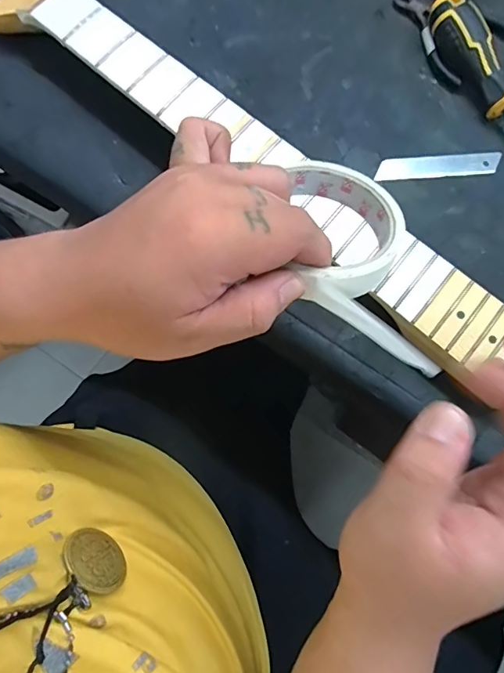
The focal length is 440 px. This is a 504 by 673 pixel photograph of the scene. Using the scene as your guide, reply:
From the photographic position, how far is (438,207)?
0.36 meters

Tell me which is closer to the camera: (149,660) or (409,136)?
(149,660)

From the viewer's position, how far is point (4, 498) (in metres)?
0.24

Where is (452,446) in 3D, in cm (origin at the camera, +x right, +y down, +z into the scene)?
(8.0, 4.4, 17.4)

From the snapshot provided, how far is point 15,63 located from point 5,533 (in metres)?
0.38

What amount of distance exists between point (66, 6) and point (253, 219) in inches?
11.80

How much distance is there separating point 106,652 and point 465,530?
200mm

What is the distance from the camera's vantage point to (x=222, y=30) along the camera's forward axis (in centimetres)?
38.9

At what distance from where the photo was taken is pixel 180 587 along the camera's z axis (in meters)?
0.30

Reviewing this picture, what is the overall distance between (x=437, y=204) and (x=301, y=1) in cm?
22.3

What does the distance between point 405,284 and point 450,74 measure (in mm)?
200

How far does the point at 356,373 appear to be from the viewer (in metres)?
0.33

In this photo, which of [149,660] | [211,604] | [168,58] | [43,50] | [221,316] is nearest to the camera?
[221,316]

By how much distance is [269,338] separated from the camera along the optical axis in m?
0.43

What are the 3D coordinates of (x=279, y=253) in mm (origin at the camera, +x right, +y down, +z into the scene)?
(12, -35, 192)

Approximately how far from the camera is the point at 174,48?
15.46 inches

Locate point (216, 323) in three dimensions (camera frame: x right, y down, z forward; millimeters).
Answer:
(-16, -5, 200)

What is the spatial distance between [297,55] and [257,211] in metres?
0.28

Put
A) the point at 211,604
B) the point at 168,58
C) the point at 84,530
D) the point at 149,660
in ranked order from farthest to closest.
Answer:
the point at 168,58, the point at 211,604, the point at 84,530, the point at 149,660

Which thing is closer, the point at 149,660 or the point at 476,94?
the point at 149,660

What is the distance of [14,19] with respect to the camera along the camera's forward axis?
36.5 centimetres

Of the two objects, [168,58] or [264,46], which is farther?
[264,46]

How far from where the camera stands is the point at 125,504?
0.987 ft
